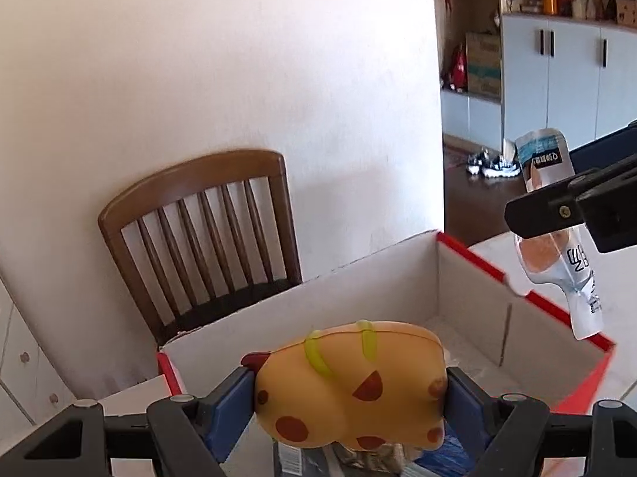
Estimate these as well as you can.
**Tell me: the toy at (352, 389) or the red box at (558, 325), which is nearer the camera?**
the toy

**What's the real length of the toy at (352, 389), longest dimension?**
about 6.2 cm

